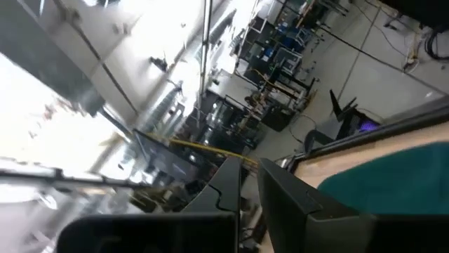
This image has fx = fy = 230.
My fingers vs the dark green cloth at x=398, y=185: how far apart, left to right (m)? 0.257 m to the right
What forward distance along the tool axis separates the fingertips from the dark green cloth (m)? 0.197 m
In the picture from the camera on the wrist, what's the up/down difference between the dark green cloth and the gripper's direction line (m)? 0.147 m down
